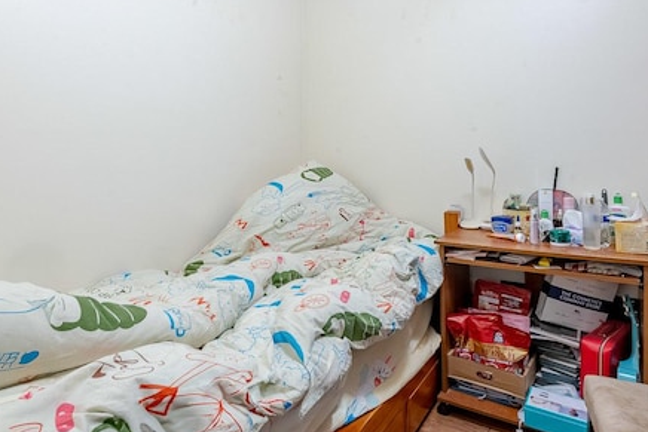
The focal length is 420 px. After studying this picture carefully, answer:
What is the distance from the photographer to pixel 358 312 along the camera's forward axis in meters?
1.36

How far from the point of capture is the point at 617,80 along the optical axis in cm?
183

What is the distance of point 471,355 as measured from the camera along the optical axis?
6.10 ft

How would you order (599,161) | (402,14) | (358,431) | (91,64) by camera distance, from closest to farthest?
1. (358,431)
2. (91,64)
3. (599,161)
4. (402,14)

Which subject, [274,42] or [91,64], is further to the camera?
[274,42]

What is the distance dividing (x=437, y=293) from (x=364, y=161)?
91 centimetres

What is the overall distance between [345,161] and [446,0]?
1.05m

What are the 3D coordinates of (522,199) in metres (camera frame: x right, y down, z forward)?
(0.98, -0.09, 2.07)

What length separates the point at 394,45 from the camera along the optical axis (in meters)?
2.35

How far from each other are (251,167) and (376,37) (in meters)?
1.06

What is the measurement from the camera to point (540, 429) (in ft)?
5.44

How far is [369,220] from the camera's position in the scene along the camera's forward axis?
2.30 m

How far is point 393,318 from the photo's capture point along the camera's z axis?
1470 millimetres

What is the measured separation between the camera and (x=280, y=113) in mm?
2534

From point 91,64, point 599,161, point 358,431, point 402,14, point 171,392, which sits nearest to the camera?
point 171,392

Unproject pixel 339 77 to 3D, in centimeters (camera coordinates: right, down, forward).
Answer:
(10, -87, 255)

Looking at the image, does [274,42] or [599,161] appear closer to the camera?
[599,161]

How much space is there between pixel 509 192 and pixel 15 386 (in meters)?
2.03

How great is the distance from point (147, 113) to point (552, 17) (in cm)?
192

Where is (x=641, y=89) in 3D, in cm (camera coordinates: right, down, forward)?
(138, -56, 179)

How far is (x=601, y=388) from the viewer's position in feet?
3.97

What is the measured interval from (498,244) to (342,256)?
68 centimetres
